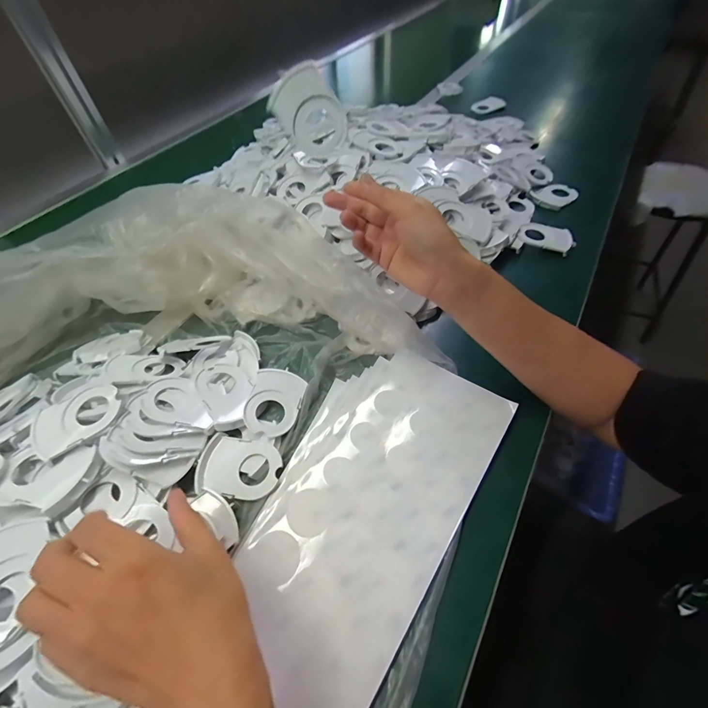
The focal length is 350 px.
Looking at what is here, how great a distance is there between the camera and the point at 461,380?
1.212ft

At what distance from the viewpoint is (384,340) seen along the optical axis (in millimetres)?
383

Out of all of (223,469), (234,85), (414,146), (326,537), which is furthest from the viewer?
(234,85)

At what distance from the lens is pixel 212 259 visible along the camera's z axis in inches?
16.30

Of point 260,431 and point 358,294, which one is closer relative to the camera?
point 260,431

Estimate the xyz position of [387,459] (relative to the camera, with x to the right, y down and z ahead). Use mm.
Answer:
(32, 101, 332)

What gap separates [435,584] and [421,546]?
0.089 feet

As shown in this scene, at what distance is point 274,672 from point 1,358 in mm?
459

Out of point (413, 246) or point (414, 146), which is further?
point (414, 146)

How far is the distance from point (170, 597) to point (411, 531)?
0.183 meters

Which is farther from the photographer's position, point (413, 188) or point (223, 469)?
point (413, 188)

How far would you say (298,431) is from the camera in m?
0.355

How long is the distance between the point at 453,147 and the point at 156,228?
442 millimetres

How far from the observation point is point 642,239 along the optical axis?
1.296 m

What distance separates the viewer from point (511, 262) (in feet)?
1.653

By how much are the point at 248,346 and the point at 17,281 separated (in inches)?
9.66

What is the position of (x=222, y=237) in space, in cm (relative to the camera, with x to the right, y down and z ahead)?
(-15.6, -13.8, 40.8)

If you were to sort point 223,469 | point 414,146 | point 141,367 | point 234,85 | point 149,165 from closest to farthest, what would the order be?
point 223,469 < point 141,367 < point 414,146 < point 149,165 < point 234,85

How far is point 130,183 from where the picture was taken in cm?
86.2

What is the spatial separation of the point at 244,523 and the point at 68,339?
34.7cm

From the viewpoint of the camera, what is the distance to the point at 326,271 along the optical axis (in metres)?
0.387

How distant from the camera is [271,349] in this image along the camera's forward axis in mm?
424

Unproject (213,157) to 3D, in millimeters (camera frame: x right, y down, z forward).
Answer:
(-332, -466, 820)
